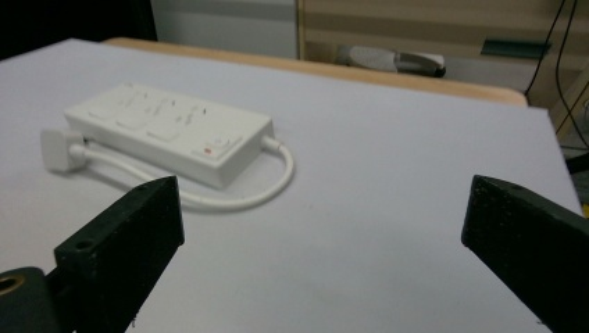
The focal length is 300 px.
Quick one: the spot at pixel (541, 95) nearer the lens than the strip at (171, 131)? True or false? False
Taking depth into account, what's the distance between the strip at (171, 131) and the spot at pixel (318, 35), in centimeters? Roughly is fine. 138 cm
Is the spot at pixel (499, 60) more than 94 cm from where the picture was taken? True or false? True
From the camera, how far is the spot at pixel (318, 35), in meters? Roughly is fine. 1.49 m
